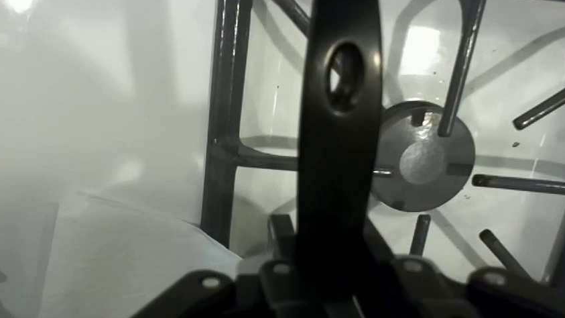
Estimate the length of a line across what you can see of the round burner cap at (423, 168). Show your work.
True span ≈ 6.8 cm
Edges: (417, 211), (433, 104)
Span in the image = √((433 - 417)² + (211 - 104)²) = 108 px
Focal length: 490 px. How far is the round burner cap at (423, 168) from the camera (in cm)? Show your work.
Distance = focal length · true span / span in the image = 490 · 6.8 / 108 = 30.9 cm
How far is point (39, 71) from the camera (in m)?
0.29
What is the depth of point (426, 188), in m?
0.31
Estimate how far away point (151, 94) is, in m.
0.30
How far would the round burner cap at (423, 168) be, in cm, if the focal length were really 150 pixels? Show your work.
Distance = focal length · true span / span in the image = 150 · 6.8 / 108 = 9.4 cm
